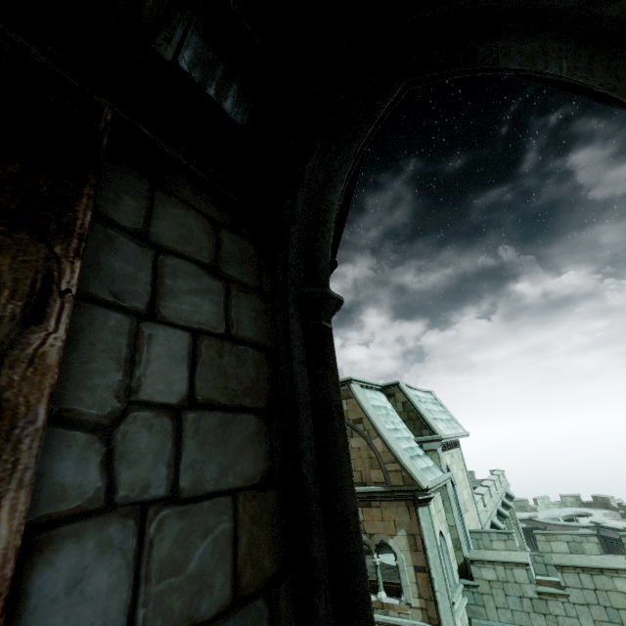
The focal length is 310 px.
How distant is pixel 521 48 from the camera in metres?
1.51

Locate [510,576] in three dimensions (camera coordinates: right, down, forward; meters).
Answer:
(7.20, 9.63, 11.44)

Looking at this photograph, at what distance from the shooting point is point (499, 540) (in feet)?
47.6

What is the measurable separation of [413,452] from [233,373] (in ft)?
46.4

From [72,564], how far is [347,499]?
3.34 ft

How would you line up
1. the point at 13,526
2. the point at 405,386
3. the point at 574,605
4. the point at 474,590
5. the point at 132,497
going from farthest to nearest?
1. the point at 405,386
2. the point at 474,590
3. the point at 574,605
4. the point at 132,497
5. the point at 13,526

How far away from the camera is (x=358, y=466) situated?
13367 mm

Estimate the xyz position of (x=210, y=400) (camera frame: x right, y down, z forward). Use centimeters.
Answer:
(-40, 34, 121)

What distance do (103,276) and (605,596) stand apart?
53.6 feet

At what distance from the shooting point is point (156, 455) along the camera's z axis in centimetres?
99

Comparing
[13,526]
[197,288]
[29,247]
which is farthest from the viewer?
[197,288]

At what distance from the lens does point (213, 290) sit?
4.65 feet

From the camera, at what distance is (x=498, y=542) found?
14492 millimetres

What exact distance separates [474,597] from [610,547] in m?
35.2

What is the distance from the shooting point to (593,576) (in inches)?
405

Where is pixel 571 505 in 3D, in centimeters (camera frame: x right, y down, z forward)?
(3443, 2558, 4166)

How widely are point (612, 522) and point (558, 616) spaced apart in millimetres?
35823

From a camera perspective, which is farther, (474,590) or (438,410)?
(438,410)

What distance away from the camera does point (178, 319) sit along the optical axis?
121 centimetres

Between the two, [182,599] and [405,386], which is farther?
[405,386]

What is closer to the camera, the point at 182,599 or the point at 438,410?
the point at 182,599

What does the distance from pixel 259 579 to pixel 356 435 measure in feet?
44.5

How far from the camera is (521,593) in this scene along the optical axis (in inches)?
439
